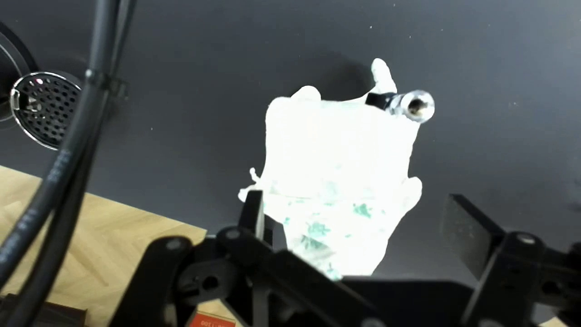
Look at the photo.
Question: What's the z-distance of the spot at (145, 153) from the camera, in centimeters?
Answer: Roughly 42.9 centimeters.

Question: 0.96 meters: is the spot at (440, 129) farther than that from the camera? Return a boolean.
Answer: false

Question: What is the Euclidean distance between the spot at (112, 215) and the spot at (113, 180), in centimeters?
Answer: Close to 102.6 centimeters.

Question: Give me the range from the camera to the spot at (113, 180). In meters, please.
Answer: Its depth is about 0.449 meters.

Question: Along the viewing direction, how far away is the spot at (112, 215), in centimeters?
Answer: 133.8 centimeters or so.

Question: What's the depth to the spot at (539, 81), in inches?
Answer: Approximately 15.6 inches.

